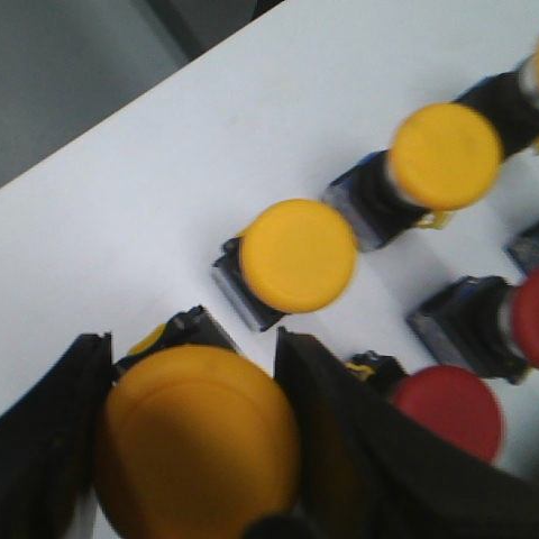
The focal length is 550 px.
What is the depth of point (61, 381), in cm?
9.7
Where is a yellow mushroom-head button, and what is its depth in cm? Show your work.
Position in the image: (197, 444)
Edge pixels: (100, 441), (298, 441)
Apparent size = 298 - 100 = 198 px
Actual size ≈ 3.7 cm
Depth = focal length · actual size / apparent size = 550 · 3.7 / 198 = 10.3 cm
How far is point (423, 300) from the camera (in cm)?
25.8
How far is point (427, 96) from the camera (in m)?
0.28
